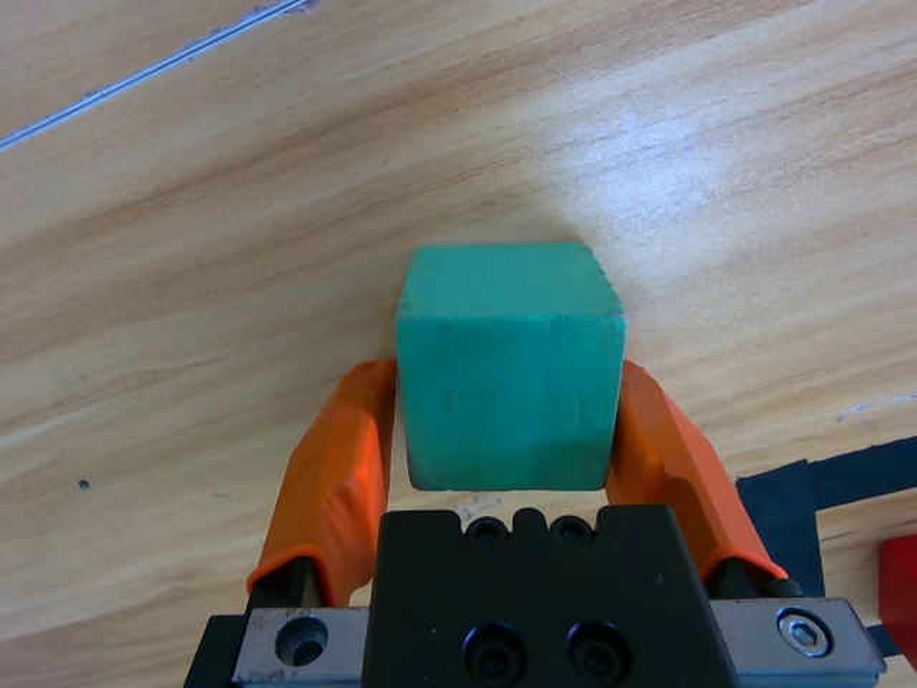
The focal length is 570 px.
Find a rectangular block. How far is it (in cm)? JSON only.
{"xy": [510, 328], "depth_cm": 9.6}
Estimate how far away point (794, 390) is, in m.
0.149
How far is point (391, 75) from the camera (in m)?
0.116
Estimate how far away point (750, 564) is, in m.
0.082
